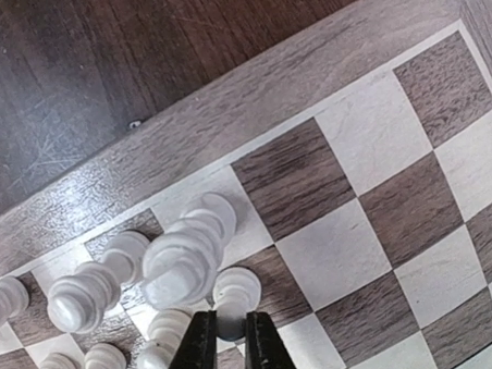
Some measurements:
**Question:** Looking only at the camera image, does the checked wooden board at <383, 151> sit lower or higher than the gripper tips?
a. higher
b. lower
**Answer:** a. higher

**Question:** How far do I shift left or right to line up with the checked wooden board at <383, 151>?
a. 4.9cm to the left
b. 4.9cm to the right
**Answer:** b. 4.9cm to the right

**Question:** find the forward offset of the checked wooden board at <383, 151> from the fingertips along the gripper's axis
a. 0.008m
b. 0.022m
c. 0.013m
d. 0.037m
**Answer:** d. 0.037m

